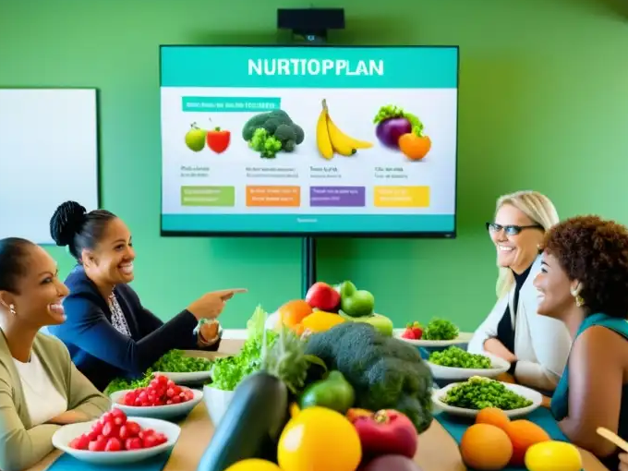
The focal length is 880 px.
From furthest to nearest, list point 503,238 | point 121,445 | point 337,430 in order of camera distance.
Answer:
point 503,238
point 121,445
point 337,430

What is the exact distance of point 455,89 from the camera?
15.0 feet

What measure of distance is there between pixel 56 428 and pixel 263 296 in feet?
10.4

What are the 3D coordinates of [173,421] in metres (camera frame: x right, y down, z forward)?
(-0.32, 0.42, 1.99)

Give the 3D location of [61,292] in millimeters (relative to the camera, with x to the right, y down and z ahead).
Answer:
(-592, 134, 2077)

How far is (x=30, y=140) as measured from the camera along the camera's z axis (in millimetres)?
4893

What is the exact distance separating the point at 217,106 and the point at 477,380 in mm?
2940

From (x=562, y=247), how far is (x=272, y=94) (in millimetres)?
2676

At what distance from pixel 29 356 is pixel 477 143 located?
333 cm

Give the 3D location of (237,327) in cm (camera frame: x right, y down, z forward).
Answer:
(-43, 53, 503)

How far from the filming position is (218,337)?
9.74 ft

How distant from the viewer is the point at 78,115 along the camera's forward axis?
4879 mm

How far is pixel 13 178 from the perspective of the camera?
16.1ft

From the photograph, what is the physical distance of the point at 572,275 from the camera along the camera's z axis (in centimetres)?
218

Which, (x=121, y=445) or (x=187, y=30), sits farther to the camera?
(x=187, y=30)

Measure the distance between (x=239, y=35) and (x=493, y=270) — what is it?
6.28ft

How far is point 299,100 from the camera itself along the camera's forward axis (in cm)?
463

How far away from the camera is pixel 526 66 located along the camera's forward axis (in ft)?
15.9

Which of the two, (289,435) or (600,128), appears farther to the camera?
(600,128)

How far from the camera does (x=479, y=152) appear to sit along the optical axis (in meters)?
4.88

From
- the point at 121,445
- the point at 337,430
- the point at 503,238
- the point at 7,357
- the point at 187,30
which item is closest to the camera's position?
the point at 337,430

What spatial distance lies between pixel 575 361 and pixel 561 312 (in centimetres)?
32

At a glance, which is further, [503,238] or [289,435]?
[503,238]
